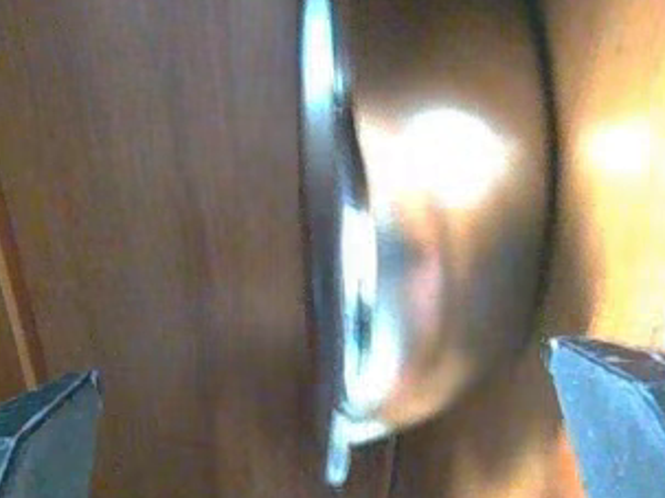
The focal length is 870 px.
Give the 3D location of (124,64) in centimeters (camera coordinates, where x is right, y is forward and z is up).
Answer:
(-7.2, 29.2, 6.3)

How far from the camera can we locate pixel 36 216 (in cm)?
31.9

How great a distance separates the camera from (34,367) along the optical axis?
0.35m

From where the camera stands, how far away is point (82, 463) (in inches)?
3.97

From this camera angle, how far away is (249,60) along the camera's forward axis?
0.967 ft

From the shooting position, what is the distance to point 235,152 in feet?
1.02

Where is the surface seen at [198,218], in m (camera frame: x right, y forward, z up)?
(-0.051, 0.325, 0.011)

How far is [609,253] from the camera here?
133 mm

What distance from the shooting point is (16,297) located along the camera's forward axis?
332 millimetres

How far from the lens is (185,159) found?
31.2 centimetres

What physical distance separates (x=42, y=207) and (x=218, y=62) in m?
0.09

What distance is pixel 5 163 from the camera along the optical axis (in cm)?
30.6

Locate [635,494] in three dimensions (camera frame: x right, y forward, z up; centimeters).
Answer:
(3.2, 9.4, -2.7)

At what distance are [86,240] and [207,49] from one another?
0.297 ft
